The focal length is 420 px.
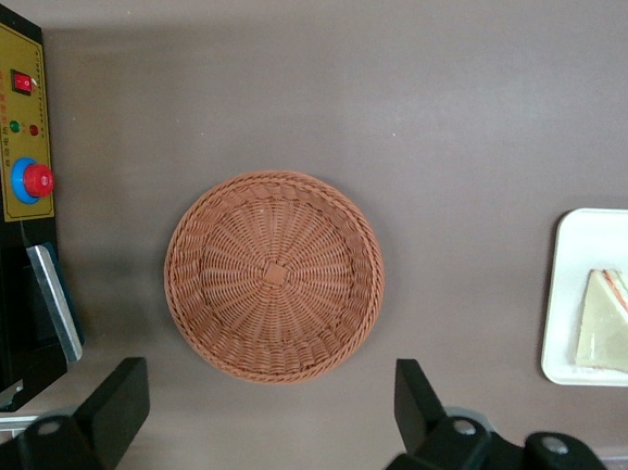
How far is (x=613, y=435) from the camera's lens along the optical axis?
0.66 meters

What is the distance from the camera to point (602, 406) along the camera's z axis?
2.141 ft

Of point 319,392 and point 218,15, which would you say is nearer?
point 218,15

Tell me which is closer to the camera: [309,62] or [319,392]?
[309,62]

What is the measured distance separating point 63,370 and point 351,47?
60.6 cm

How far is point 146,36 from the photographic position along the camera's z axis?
0.56m

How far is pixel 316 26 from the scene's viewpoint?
56.4cm

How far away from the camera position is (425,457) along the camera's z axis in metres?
0.09

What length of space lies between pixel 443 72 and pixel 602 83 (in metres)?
0.22

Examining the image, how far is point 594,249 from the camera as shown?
0.61 meters

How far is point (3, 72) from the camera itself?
1.555 feet

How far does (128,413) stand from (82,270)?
1.826ft

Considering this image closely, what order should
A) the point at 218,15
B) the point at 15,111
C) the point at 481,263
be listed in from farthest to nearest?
the point at 481,263 → the point at 218,15 → the point at 15,111

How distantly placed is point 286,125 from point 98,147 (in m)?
0.27

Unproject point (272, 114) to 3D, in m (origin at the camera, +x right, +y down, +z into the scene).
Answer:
(-0.058, -0.167, 0.581)

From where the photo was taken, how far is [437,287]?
2.039 ft

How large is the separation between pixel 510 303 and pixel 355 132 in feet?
1.11

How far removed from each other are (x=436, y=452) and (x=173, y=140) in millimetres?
567

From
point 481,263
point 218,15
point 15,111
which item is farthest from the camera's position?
point 481,263

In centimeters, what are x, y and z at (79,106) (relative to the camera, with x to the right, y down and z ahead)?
(-32.6, -17.9, 57.6)

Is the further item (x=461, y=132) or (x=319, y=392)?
(x=319, y=392)

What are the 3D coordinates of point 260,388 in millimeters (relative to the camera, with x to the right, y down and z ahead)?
(-82, 234, 643)

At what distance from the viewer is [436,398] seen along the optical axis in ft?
0.40
